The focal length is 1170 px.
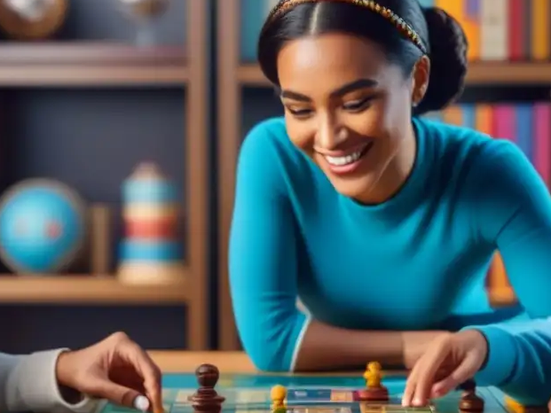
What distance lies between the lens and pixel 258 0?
108 inches

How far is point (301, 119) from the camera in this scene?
1290 millimetres

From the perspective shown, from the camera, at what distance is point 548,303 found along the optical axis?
4.78 ft

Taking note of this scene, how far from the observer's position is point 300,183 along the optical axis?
59.2 inches

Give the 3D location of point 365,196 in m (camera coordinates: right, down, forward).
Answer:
(0.11, -0.01, 1.41)

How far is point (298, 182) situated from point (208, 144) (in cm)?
127

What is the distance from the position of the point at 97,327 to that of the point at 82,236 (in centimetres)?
33

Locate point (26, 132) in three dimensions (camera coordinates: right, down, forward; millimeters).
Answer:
(-637, -189, 2988)

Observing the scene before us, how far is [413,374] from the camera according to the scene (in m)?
1.11

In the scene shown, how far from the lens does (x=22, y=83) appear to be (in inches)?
108

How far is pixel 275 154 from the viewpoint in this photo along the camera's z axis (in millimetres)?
1530

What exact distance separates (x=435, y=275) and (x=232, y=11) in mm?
1337

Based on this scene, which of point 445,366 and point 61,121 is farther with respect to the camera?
point 61,121

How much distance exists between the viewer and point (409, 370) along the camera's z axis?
4.65ft

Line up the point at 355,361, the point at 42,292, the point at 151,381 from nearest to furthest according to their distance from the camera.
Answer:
1. the point at 151,381
2. the point at 355,361
3. the point at 42,292

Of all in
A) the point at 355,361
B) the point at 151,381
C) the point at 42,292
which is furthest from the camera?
the point at 42,292

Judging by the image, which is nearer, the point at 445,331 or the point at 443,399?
the point at 443,399

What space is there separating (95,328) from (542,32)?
135 cm

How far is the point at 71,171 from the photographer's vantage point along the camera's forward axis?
9.83 ft

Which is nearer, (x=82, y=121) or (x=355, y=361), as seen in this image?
(x=355, y=361)

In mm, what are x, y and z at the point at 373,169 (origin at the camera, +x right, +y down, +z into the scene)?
(113, -42, 1340)

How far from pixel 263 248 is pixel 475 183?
11.0 inches

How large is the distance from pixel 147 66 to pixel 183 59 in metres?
0.09
